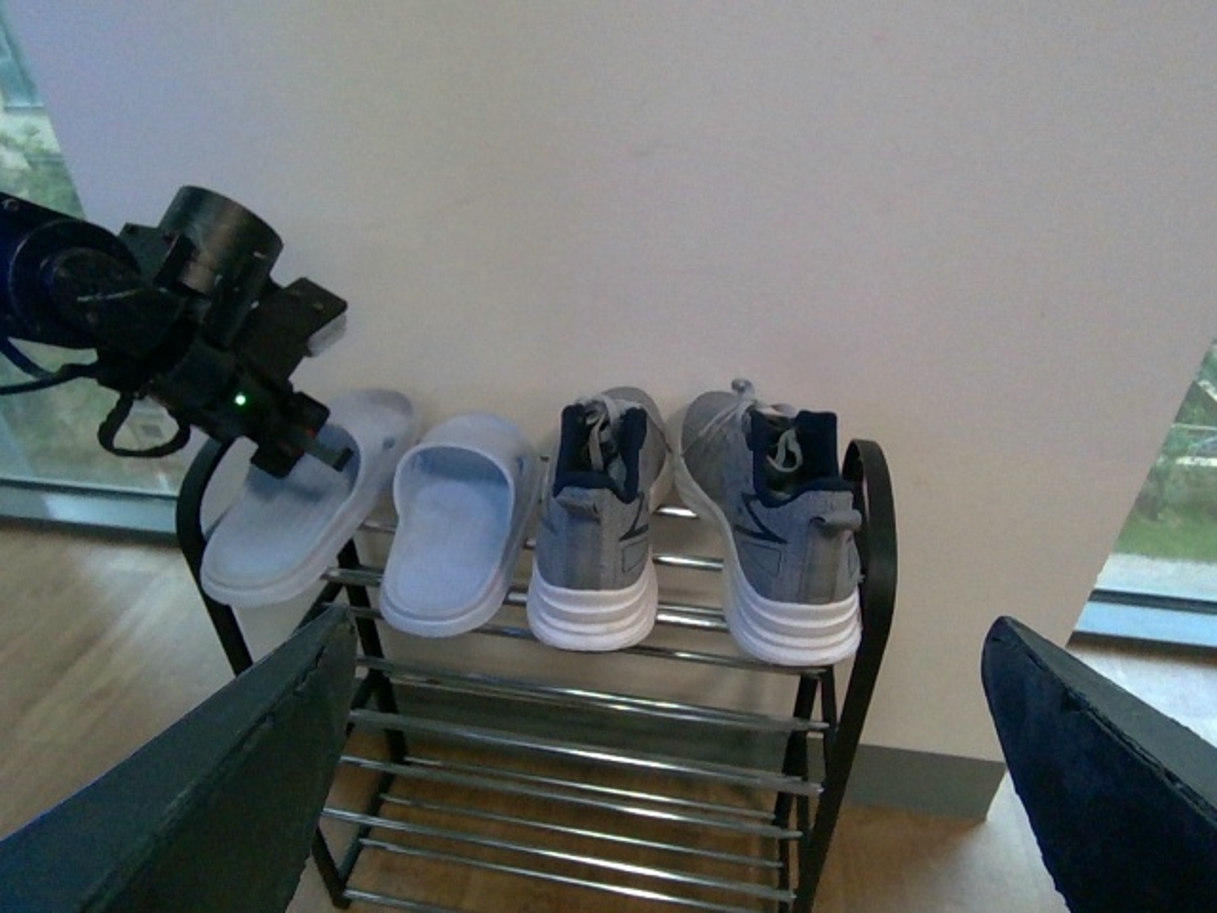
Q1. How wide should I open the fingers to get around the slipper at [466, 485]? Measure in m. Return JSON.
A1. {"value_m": 0.089}

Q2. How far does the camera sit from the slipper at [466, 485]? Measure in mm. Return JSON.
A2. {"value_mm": 554}

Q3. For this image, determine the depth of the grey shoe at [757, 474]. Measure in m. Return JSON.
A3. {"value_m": 0.443}

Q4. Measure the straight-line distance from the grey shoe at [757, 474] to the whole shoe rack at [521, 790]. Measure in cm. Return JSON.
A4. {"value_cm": 65.9}

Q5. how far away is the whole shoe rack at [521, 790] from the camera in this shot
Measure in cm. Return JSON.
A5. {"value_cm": 93.2}

